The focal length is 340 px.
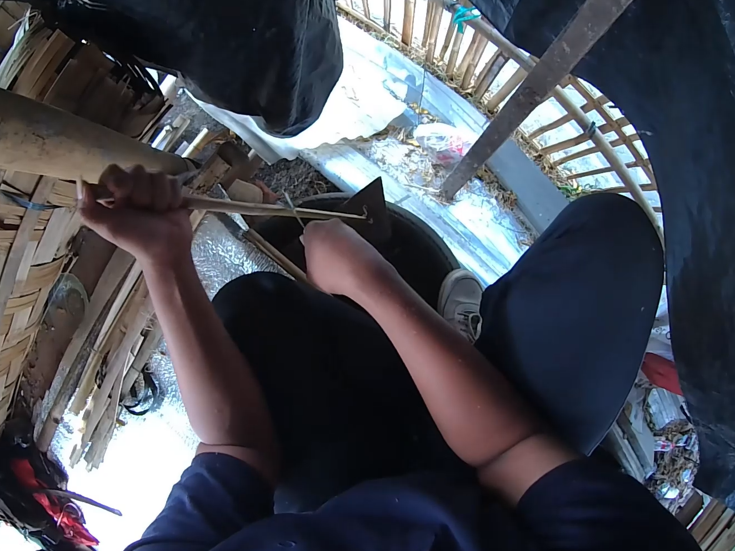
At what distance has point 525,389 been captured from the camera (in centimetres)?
29.2

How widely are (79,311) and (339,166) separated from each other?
80.3cm

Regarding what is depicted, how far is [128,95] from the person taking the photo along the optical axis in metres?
0.350

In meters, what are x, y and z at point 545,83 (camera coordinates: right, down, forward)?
(0.339, -0.338, 0.491)

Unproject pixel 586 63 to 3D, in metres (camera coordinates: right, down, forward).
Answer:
(0.469, -0.413, 0.489)

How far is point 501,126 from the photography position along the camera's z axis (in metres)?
0.654

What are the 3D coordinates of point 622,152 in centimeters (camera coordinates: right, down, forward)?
(211.0, -92.3, 205.7)

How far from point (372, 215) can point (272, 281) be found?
303mm

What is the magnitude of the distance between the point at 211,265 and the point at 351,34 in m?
1.028

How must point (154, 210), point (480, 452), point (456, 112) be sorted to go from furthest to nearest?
point (456, 112) > point (480, 452) > point (154, 210)

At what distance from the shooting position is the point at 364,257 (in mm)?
321

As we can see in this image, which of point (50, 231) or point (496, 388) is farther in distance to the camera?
point (50, 231)

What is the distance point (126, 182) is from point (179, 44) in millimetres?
284

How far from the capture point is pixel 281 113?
66.3 centimetres

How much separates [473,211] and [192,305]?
0.966 meters

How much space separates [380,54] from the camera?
99.6 cm

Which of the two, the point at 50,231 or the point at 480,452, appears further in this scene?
the point at 50,231

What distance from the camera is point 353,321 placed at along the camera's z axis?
42.1cm

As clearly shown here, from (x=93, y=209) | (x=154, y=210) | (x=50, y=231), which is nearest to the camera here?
(x=93, y=209)

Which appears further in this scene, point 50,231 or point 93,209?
point 50,231

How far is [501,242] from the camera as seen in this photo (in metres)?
1.078

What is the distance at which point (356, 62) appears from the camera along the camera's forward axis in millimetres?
1049

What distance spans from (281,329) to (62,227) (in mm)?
419
